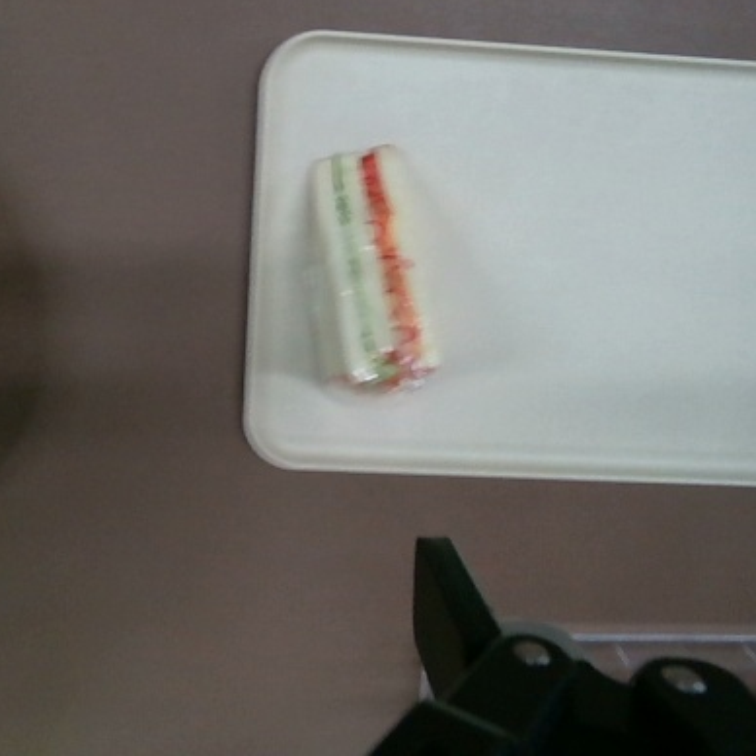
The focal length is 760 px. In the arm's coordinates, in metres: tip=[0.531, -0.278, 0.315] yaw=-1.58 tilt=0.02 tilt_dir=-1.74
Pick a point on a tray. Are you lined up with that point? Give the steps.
Tray: pixel (649, 221)
Where the gripper would land: (262, 299)
Gap right in the image ≈ 0.240 m
Gap up in the image ≈ 0.046 m
Image right, in the arm's axes = (cos(yaw), sin(yaw)) = (cos(-1.58), sin(-1.58)) = (-0.009, -1.000)
Image up, in the arm's axes = (-sin(yaw), cos(yaw)) = (1.000, -0.009)
Move = gap right × image right + gap up × image up = 0.240 × (-0.009, -1.000) + 0.046 × (1.000, -0.009) = (0.044, -0.240) m
New position = tip + move = (0.531, -0.278) + (0.044, -0.240) = (0.575, -0.518) m
Distance to move = √(0.044² + (-0.240)²) = 0.244 m
Lined up (within 0.02 m)? 0.244 ≥ 0.02, so no
